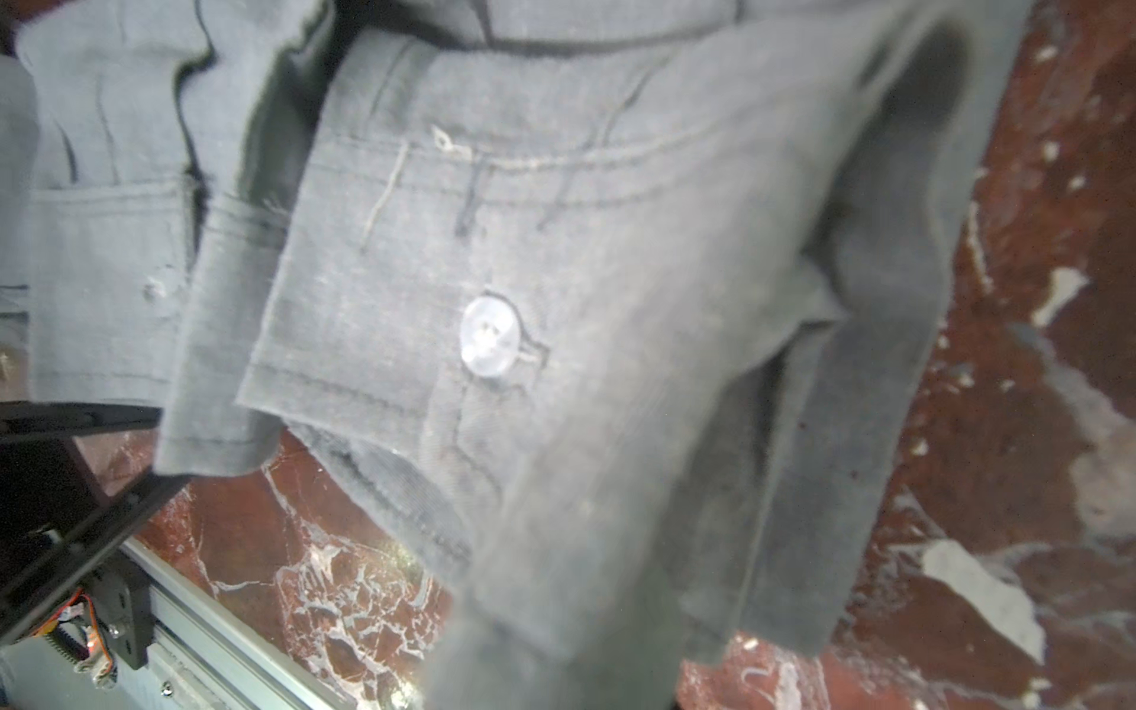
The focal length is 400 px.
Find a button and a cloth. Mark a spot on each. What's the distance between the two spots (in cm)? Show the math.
Button: at (491, 323), depth ≈ 7.1 cm
Cloth: at (262, 77), depth ≈ 8.3 cm
Difference across the image ≈ 7.0 cm
Depth difference = 8.3 - 7.1 = 1.2 cm
Total distance = sqrt(difference across the image^2 + depth difference^2) = sqrt(7.0^2 + 1.2^2) = 7.1 cm
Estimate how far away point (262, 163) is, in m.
0.09
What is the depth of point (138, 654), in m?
0.27
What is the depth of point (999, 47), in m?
0.07
